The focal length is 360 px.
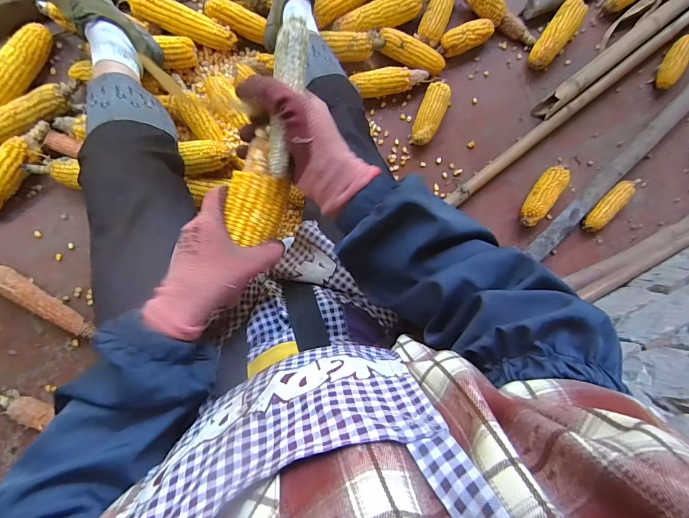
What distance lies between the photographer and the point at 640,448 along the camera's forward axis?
136 mm

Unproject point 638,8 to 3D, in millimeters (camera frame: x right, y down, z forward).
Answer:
(731, -621, 900)

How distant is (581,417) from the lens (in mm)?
173

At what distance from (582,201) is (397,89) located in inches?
19.61

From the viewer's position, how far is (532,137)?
852 millimetres

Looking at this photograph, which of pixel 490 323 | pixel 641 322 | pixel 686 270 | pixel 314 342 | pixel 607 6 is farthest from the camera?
pixel 607 6

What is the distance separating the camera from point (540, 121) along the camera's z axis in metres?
0.876

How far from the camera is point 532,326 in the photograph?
0.233 meters

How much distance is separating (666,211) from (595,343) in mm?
938

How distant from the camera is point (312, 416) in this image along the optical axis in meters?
0.201

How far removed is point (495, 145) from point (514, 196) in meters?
0.130

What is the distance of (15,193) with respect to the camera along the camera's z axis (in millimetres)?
676

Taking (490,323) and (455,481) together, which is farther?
(490,323)

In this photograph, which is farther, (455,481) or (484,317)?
(484,317)

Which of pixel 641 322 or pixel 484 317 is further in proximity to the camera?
pixel 641 322

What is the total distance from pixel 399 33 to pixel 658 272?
0.766 m

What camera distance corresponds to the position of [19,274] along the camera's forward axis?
2.226ft

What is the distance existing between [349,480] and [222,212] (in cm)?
25.9

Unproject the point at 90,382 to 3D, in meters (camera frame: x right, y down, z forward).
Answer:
(-0.194, 0.094, 0.277)

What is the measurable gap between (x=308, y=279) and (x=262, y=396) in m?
0.192

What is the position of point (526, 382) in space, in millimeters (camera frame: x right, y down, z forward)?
(108, 73, 216)

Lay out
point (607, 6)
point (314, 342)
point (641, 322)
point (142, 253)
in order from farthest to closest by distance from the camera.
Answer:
point (607, 6) > point (641, 322) > point (142, 253) > point (314, 342)

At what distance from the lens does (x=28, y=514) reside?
0.235 meters
